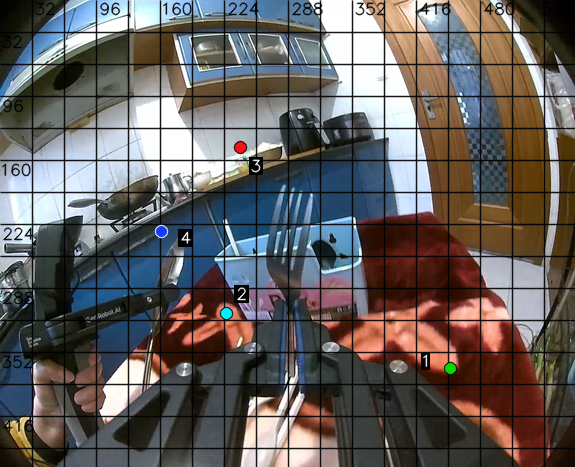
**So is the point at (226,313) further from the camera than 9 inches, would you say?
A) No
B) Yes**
B) Yes

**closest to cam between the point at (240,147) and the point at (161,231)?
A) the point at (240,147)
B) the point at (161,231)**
B) the point at (161,231)

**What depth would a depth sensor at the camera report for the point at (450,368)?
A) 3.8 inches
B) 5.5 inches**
B) 5.5 inches

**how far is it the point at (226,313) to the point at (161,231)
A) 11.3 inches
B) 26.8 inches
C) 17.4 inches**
C) 17.4 inches

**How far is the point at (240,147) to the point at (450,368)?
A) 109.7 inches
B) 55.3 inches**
B) 55.3 inches

